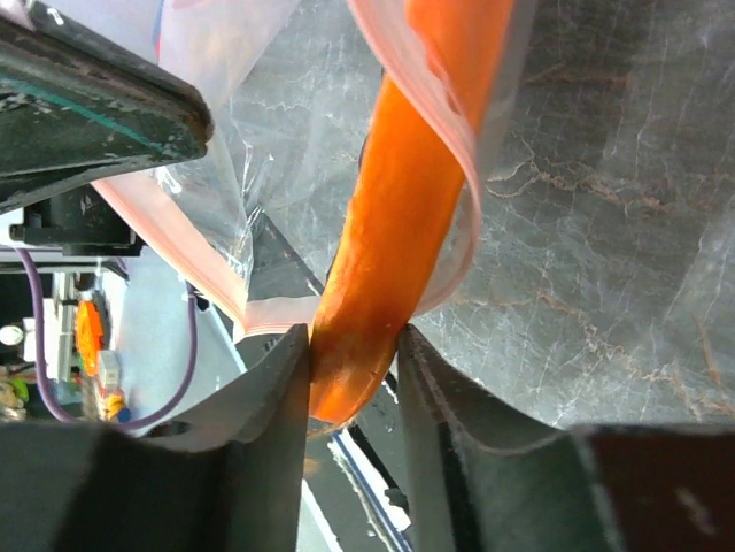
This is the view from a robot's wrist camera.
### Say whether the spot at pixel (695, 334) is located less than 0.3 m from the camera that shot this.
Yes.

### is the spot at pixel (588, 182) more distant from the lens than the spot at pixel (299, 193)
No.

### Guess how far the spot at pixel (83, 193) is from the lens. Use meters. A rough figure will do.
About 0.37 m.

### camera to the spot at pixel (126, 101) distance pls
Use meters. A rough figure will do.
About 0.10 m.

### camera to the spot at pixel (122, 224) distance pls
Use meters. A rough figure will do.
About 0.38 m.

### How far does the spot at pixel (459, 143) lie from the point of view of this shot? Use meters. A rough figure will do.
About 0.11 m.

